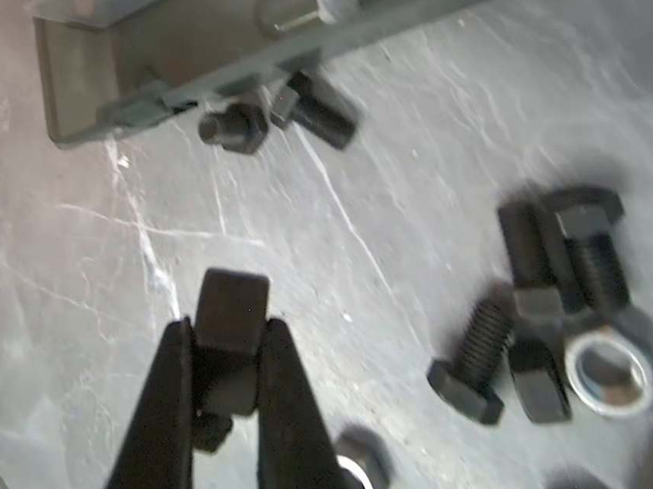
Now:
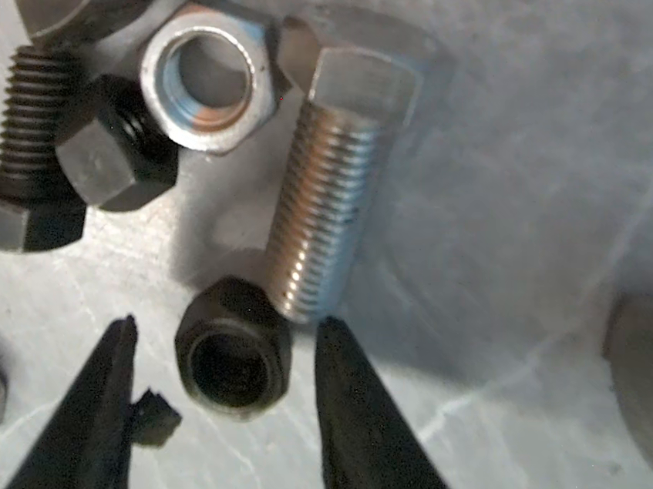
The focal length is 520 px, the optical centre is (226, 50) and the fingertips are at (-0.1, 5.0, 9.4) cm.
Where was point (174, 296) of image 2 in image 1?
[535, 486]
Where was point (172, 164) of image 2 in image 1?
[569, 407]
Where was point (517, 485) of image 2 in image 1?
out of view
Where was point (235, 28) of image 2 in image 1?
[636, 353]
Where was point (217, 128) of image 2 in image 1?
[610, 403]
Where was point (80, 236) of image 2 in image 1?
[497, 423]
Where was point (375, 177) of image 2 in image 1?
out of view
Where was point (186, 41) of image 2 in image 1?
[598, 345]
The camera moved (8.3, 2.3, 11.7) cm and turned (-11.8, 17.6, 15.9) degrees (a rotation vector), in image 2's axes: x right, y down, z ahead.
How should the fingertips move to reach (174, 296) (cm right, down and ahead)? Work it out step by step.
Match in image 1: (535, 486)
Lens distortion: small
With the camera's turn undone = (535, 486) rotated by (11.8, -17.6, -15.9) degrees = (394, 233)
Shift in x = 394 - 174 = 220 px
Pixels from centre = 394 - 226 = 168 px
Depth = (focal length · move right - pixels from centre · move ahead) / shift = (520 · 8.3 - 168 · 11.7) / 220 = (4316 - 1965.6) / 220 = 2350.4 / 220 = 10.7 cm
Right of the camera ≈ -1.1 cm
Down from the camera ≈ 4.8 cm
From the fingertips = (right, down, depth) - fingertips = (-1.1, 4.8, 10.7) - (-0.1, 5.0, 9.4) = (-1.0, -0.2, 1.3) cm
Would closing now pinch that exact spot? maybe
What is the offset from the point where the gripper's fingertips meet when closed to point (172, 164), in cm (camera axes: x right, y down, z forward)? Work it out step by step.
Match in image 1: (569, 407)
Lens distortion: small
With the camera's turn undone = (569, 407) rotated by (11.8, -17.6, -15.9) degrees = (406, 169)
Shift in x = 406 - 172 = 234 px
Pixels from centre = 406 - 226 = 180 px
Depth = (focal length · move right - pixels from centre · move ahead) / shift = (520 · 8.3 - 180 · 11.7) / 234 = (4316 - 2106) / 234 = 2210 / 234 = 9.4 cm
Right of the camera ≈ -1.0 cm
Down from the camera ≈ 1.9 cm
From the fingertips = (right, down, depth) - fingertips = (-1.0, 1.9, 9.4) - (-0.1, 5.0, 9.4) = (-0.9, -3.1, 0.0) cm
Would closing now pinch that exact spot? no
